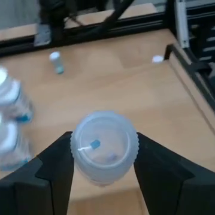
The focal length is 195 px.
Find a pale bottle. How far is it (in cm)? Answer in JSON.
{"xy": [103, 148], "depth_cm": 9.0}
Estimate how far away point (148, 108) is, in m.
0.29
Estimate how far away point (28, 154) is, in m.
0.25
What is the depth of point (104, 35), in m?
0.64
